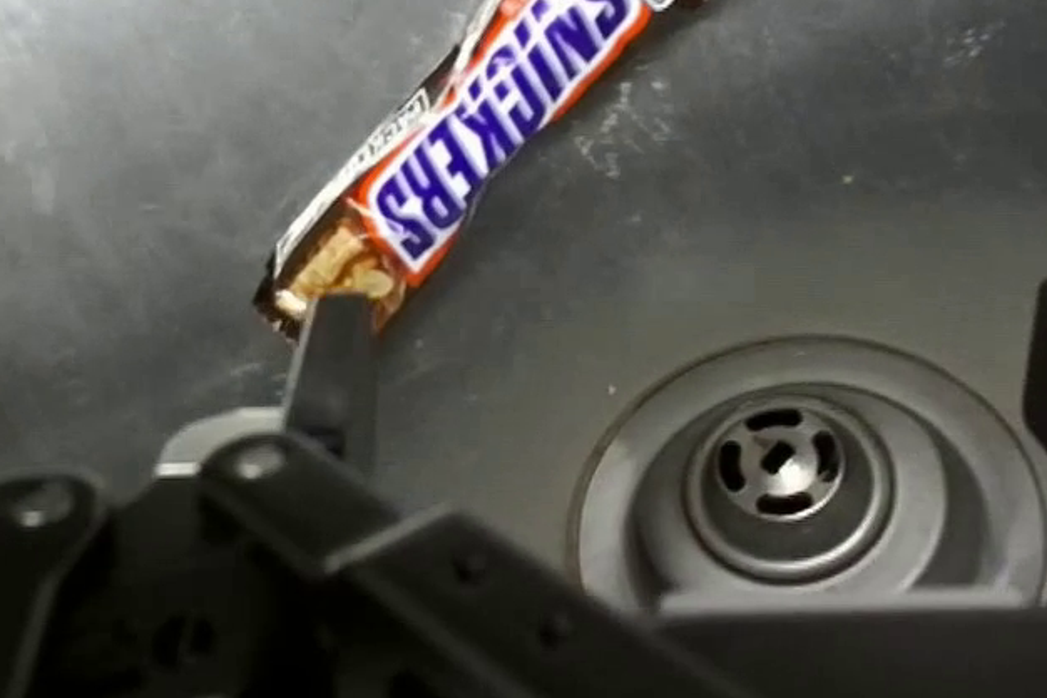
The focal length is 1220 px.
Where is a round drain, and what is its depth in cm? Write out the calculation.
Pixel: (813, 469)
Opposite edges: (585, 477), (1028, 464)
Size in the image = sqrt((1028 - 585)**2 + (477 - 464)**2) = 443 px
Physical size ~ 10.6 cm
Depth = focal length * physical size / size in the image = 1220 * 10.6 / 443 = 29.2 cm
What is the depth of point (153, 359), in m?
0.29
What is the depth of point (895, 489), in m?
0.31
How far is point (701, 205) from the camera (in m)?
0.28
